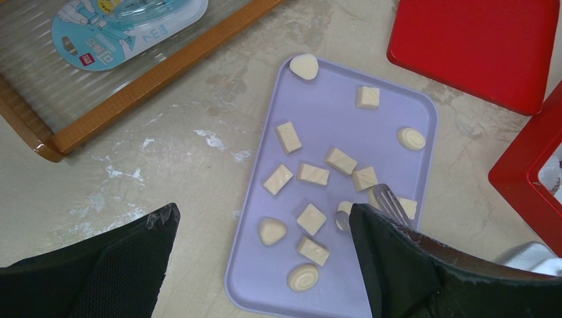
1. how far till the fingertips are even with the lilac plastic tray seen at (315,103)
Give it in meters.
0.211
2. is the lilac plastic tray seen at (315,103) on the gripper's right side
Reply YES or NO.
YES
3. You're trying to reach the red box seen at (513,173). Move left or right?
right
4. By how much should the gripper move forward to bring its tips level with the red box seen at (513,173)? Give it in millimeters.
149
